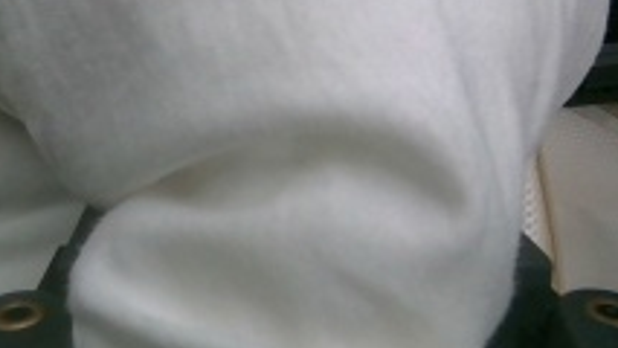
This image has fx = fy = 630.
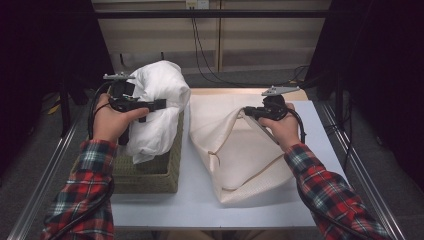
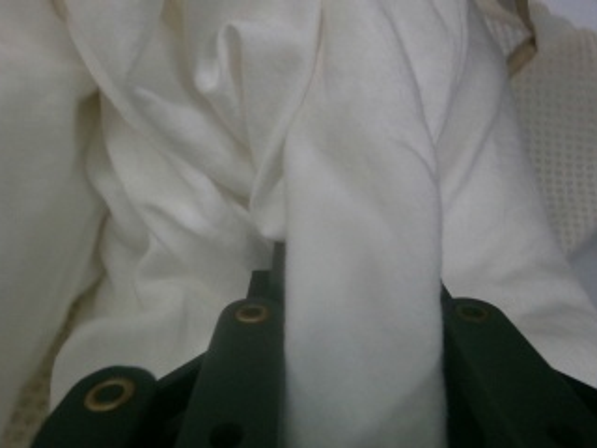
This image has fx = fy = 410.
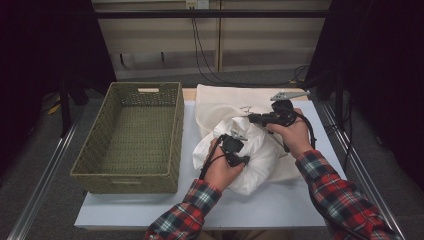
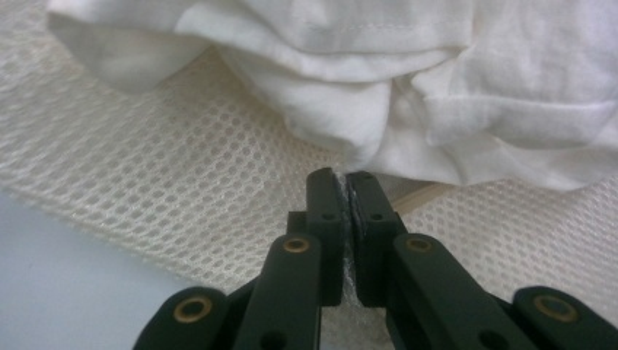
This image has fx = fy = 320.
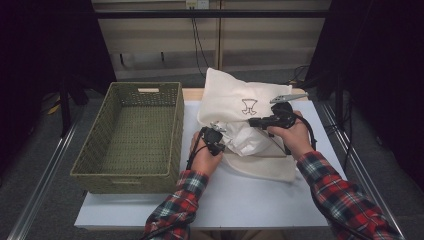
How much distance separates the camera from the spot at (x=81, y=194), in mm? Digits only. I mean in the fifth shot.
114
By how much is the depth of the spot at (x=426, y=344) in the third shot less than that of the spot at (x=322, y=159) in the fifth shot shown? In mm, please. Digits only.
43
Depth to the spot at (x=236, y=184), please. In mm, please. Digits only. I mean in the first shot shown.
72
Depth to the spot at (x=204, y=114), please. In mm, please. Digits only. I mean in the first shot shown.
72
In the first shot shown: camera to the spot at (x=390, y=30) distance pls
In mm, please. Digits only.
70
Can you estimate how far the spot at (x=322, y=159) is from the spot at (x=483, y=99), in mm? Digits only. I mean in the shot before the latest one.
52
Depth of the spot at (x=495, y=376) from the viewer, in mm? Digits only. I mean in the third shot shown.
56
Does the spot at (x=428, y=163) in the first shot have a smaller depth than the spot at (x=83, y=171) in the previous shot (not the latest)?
yep
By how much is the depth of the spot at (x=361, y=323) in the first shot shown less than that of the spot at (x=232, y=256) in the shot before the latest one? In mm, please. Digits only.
33
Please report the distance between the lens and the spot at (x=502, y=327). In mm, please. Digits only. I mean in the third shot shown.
67
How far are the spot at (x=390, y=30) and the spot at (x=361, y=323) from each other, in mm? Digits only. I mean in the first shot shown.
32
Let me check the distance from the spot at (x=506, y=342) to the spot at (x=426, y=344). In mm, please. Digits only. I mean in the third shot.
12
